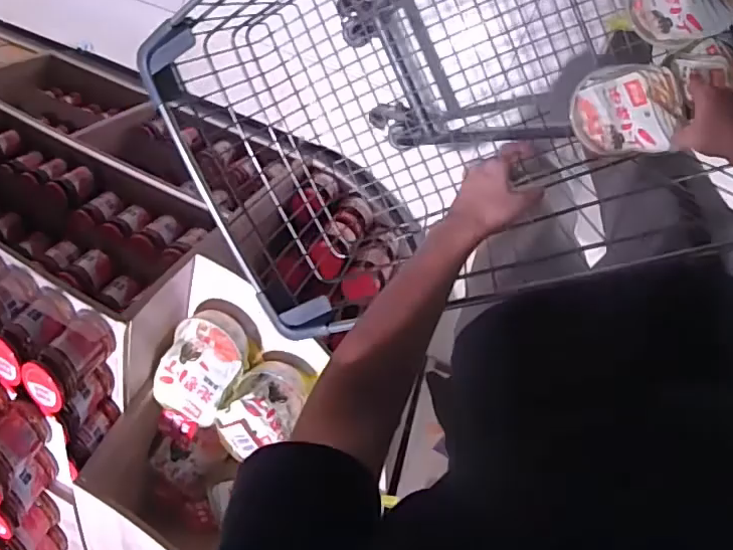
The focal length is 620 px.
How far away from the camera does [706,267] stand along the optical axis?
51.5cm

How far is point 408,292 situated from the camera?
0.529 metres

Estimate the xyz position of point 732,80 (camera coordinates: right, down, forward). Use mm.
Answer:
(411, -226, 597)

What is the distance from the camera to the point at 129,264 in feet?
3.137

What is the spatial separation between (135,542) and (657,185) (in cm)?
78.1

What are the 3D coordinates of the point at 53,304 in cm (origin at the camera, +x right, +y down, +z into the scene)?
(-40.9, 4.2, 72.6)

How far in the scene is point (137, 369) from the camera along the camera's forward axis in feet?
2.688

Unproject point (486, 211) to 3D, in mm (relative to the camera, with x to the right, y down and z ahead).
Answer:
(118, -63, 602)

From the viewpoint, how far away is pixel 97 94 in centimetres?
133.9

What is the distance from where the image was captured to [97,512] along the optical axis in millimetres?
705

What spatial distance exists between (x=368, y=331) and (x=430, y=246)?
11.4cm

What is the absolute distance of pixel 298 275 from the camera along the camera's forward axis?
0.766 metres

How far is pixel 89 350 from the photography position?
2.298 ft

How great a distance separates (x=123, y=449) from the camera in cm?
80.0
